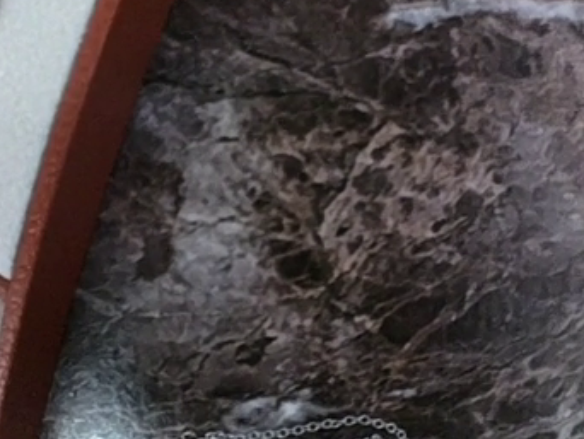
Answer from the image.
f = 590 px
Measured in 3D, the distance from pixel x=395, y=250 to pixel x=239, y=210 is 1 inch.
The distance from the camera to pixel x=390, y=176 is 4 inches.
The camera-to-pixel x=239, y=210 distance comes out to 4 inches.
